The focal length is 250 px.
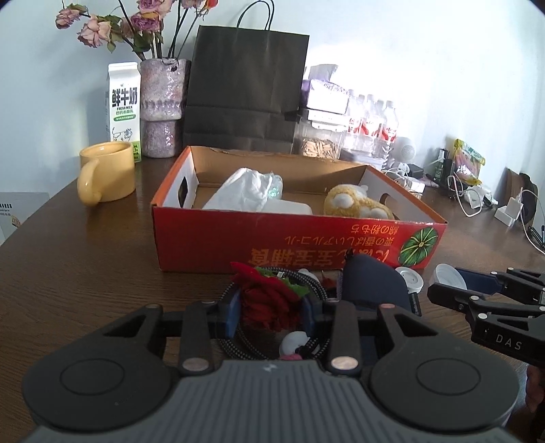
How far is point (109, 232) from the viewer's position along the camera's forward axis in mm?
275

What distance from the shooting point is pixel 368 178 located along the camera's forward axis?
443mm

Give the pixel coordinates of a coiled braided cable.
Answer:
(238, 344)

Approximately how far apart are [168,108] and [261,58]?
23.6cm

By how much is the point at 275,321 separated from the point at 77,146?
2.709 ft

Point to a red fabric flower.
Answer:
[269,302]

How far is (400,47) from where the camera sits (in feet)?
1.820

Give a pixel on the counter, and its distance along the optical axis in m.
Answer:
[85, 266], 0.217 m

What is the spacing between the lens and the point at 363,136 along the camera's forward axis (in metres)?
0.646

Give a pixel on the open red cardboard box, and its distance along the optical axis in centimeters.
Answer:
(300, 239), 23.2 centimeters

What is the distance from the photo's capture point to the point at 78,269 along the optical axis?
0.689 feet

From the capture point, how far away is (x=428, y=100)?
0.645m

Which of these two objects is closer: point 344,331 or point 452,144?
point 344,331

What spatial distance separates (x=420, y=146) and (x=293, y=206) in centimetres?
68.4

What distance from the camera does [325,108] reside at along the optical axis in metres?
0.520

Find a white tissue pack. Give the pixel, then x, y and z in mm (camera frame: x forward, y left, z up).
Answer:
(252, 191), at (303, 22, 43)

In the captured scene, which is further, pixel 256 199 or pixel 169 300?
pixel 256 199

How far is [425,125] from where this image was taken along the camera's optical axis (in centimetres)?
68.9

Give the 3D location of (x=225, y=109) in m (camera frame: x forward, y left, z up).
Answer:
(0.526, 0.103, 0.267)

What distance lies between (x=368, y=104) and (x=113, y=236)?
0.689 m

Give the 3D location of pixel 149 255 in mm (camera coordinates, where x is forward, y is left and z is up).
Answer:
(254, 133, -30)

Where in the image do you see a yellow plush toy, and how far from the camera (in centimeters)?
[354,203], 32.5 centimeters

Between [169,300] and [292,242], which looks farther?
[292,242]
